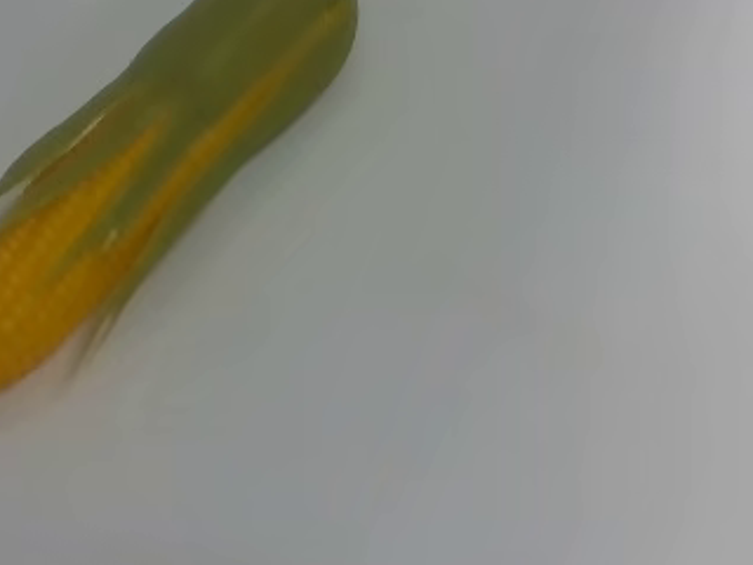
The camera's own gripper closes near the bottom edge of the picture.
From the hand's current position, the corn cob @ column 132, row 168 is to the left.
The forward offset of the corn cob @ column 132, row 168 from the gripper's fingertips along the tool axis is 282 millimeters.
